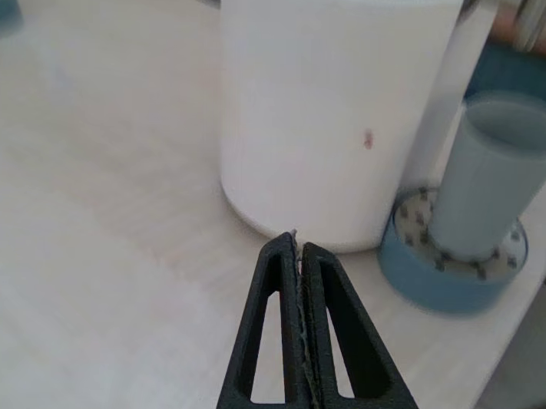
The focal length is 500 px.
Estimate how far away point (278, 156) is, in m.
0.405
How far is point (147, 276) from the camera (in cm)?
45.8
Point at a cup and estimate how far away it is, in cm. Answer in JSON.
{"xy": [514, 136], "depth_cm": 38.8}
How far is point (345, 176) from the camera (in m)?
0.397
